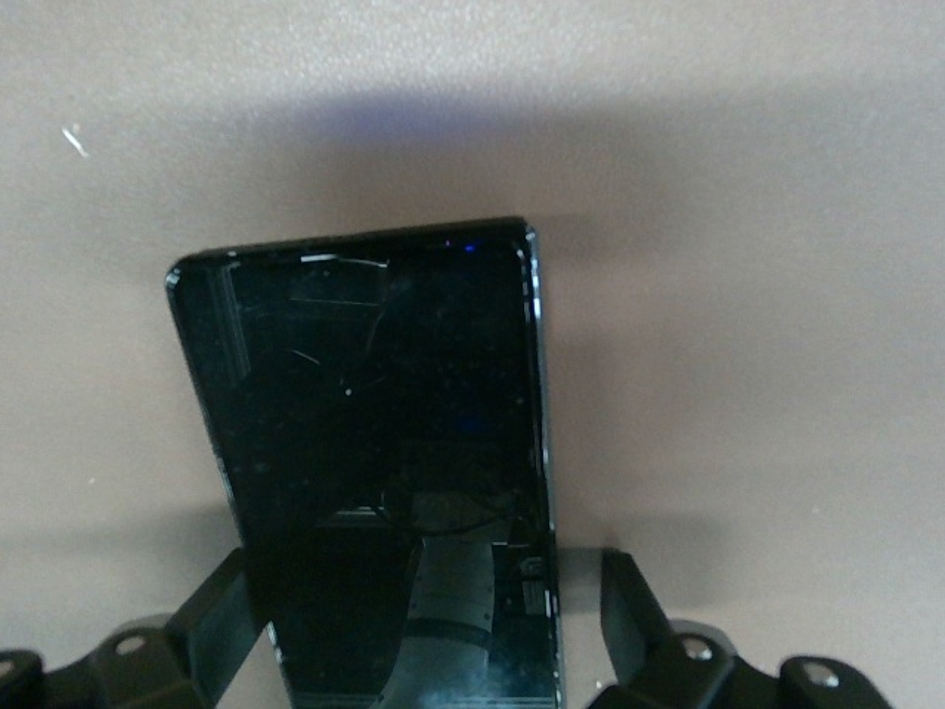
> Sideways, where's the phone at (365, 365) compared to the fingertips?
Left by 11 millimetres.
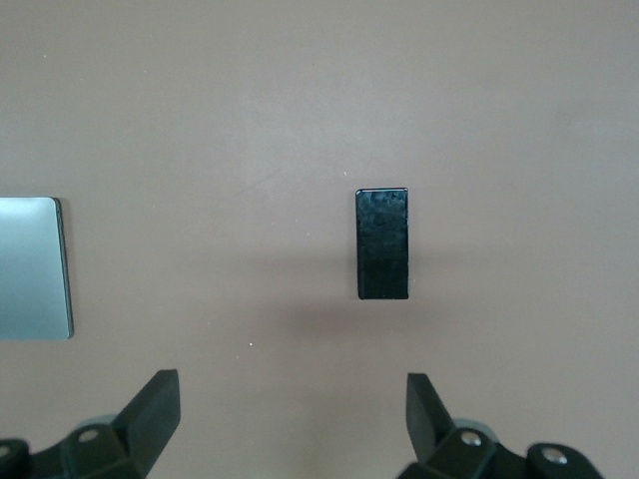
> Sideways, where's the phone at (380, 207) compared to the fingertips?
Right by 95 millimetres.
